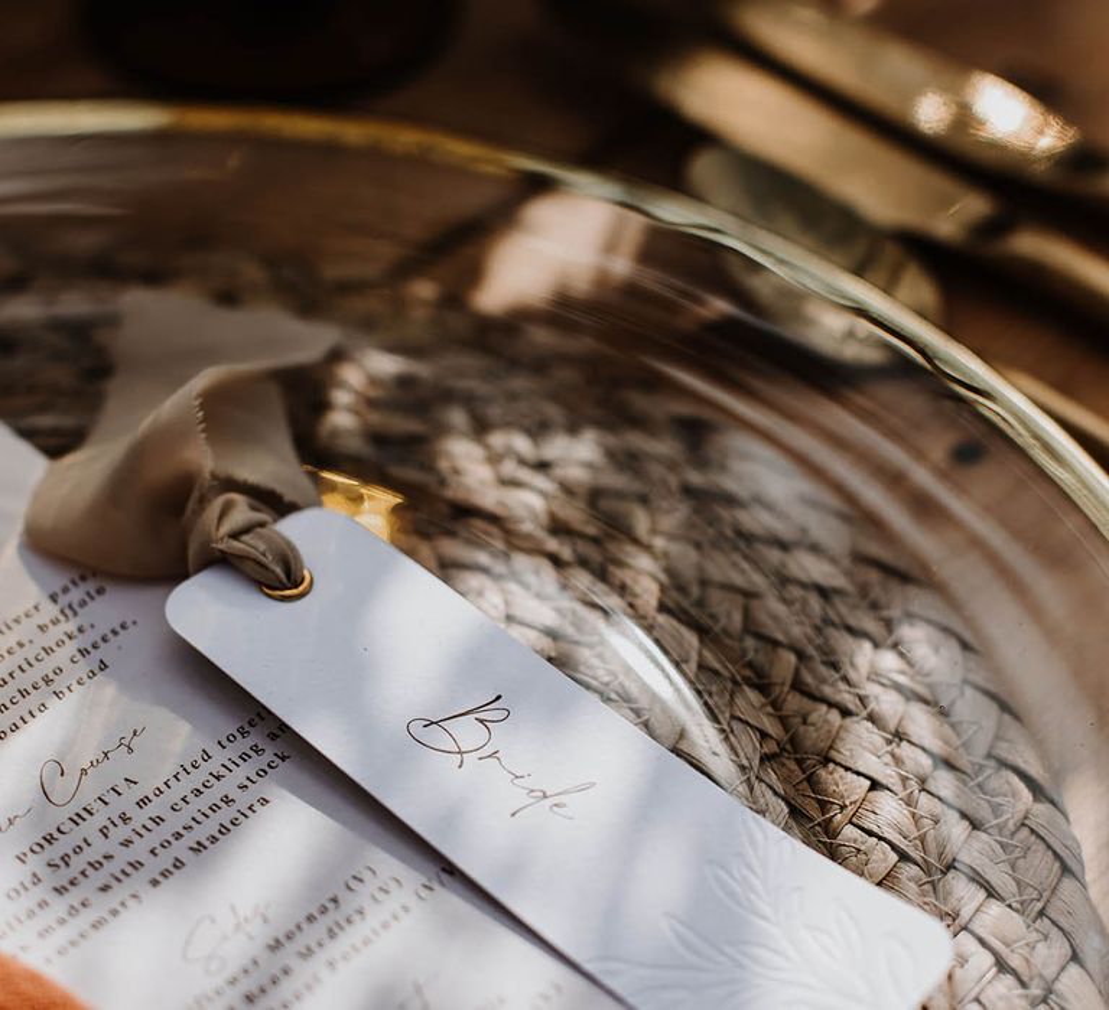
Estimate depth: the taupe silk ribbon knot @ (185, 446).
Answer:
Approximately 26.1 cm.
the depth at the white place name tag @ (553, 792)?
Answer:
23.7 cm or so.
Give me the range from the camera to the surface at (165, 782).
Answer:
It's 23.9 cm away.
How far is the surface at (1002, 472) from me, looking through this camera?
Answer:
Somewhere near 27.0 cm.
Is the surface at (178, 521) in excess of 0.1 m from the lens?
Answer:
yep
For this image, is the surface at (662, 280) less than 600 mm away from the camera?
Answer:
yep
